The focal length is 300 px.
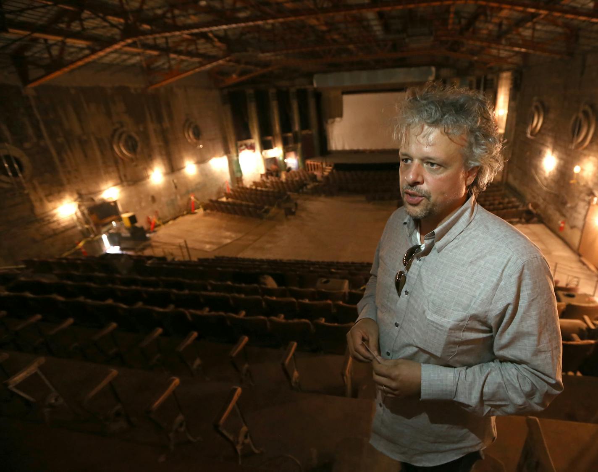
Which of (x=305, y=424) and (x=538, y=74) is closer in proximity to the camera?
(x=305, y=424)

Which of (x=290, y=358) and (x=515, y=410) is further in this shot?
(x=290, y=358)

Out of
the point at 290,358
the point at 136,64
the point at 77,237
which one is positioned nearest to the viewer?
the point at 290,358

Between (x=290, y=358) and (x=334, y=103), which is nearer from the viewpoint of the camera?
(x=290, y=358)

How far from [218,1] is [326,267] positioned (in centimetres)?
836

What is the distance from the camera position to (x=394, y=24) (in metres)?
11.1

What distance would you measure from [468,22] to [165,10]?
9425 millimetres

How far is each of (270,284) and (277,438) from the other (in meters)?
3.62

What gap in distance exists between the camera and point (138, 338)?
359cm

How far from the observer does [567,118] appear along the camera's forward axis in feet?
29.5

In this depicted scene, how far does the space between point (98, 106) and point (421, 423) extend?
14186 millimetres

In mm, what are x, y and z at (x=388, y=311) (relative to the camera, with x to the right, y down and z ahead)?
(400, 340, 1347)

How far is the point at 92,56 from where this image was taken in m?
8.30

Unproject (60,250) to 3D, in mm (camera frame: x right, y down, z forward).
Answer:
(-7983, 499, 10055)

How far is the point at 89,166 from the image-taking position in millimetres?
10992

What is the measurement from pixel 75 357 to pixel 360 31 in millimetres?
13470

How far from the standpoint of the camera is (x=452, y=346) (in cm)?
110

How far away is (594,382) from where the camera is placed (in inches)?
105

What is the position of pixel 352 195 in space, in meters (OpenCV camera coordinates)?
(2.75, -2.08, 15.40)

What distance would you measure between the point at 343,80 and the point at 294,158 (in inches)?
249

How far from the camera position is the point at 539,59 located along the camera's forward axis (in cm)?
1095

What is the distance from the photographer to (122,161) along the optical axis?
12.3m

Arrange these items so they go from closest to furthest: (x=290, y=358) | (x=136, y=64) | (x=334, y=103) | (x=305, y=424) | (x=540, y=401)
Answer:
(x=540, y=401) → (x=305, y=424) → (x=290, y=358) → (x=136, y=64) → (x=334, y=103)
